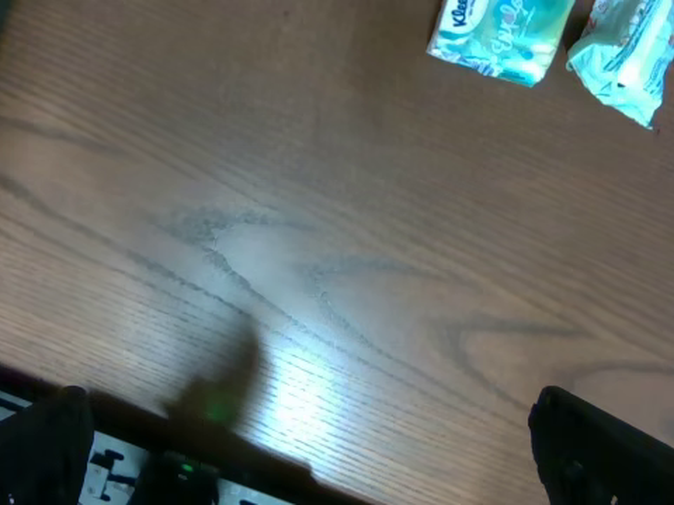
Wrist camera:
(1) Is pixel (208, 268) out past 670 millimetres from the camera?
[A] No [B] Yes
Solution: [A] No
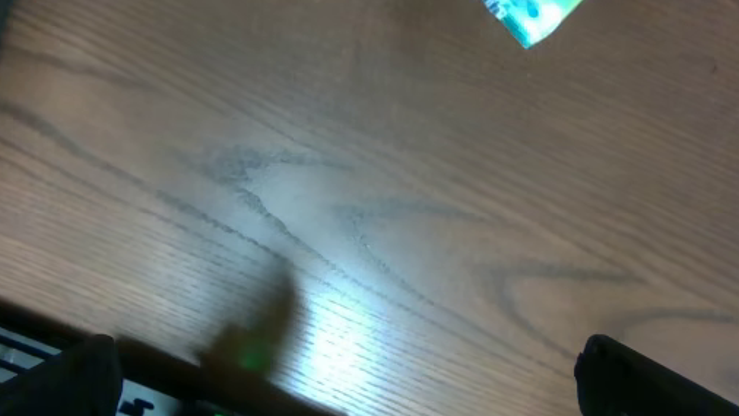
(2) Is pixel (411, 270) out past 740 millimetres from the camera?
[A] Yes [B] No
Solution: [B] No
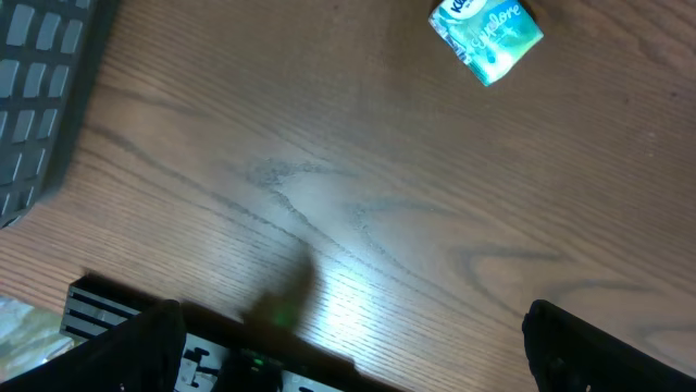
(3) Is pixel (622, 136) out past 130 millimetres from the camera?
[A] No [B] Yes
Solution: [B] Yes
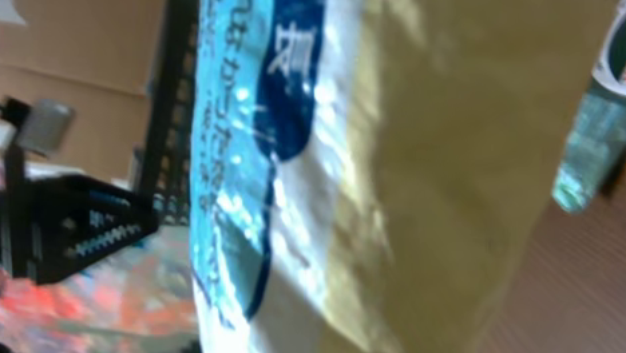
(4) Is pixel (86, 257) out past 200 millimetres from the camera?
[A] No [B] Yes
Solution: [B] Yes
